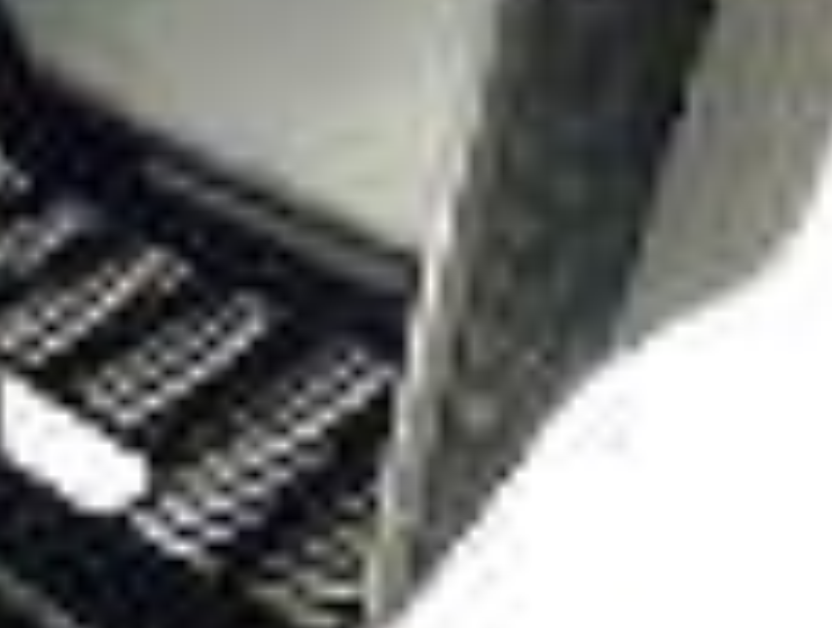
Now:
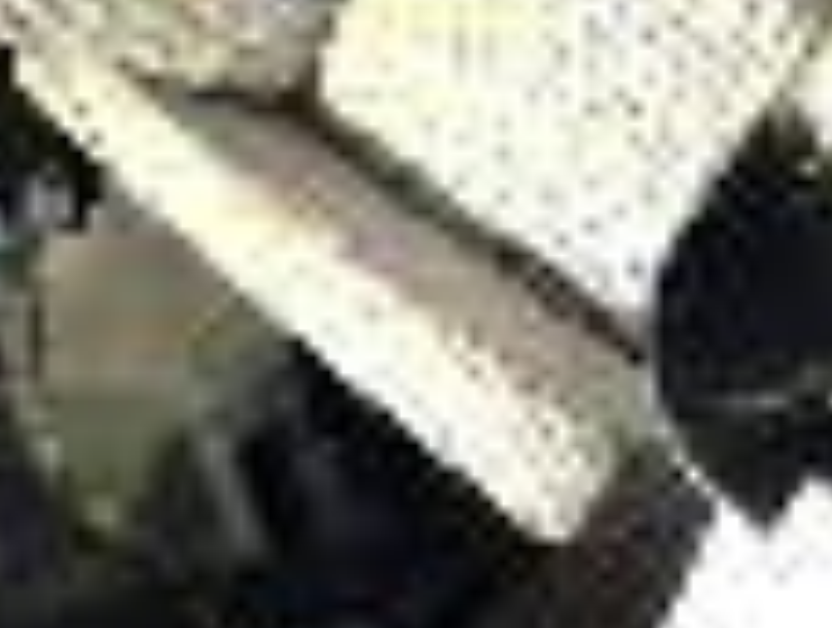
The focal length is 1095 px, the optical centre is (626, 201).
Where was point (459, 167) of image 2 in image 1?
hidden
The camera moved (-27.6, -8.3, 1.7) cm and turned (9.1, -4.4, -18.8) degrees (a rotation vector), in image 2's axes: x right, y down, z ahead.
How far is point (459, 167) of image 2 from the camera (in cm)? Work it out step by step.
In image 1: hidden, so can't triangulate
Estimated depth ≈ 89.7 cm
